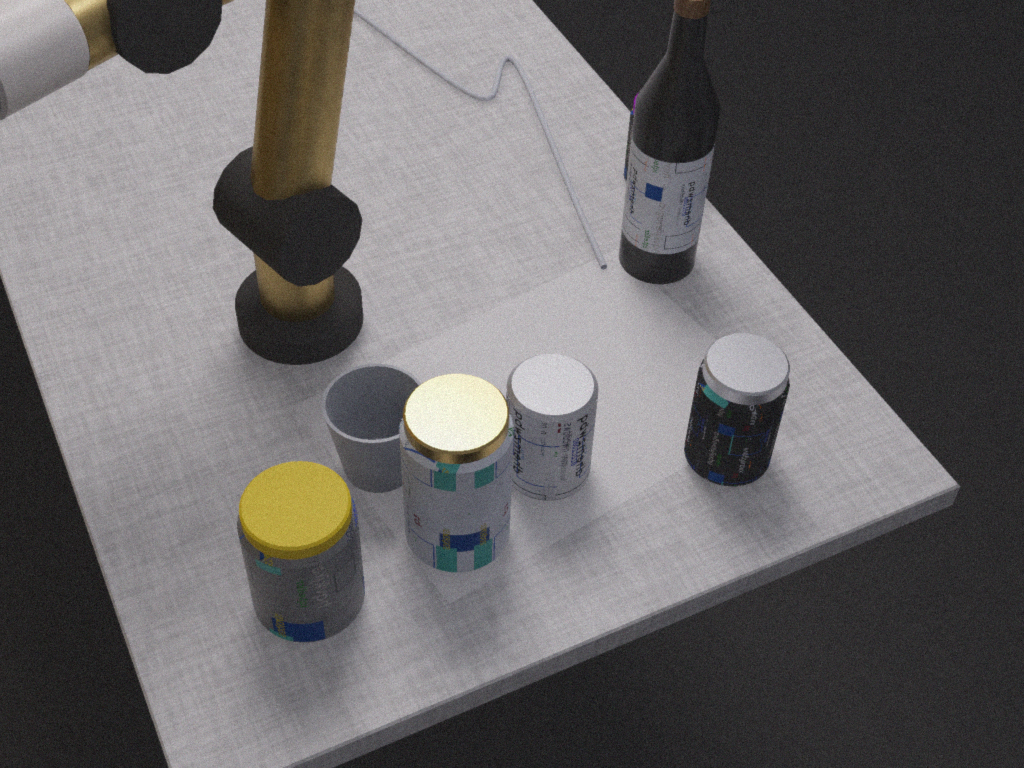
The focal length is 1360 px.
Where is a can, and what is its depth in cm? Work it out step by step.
Location: (551, 425)
Opposite edges: (552, 354), (552, 499)
Size in the image = 499 - 354 = 145 px
Physical size ~ 12.4 cm
Depth = focal length * physical size / size in the image = 1360 * 12.4 / 145 = 116.3 cm
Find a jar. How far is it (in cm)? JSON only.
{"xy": [301, 551], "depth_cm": 96.2}
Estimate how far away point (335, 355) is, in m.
1.255
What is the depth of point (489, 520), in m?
1.053
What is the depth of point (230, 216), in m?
1.167
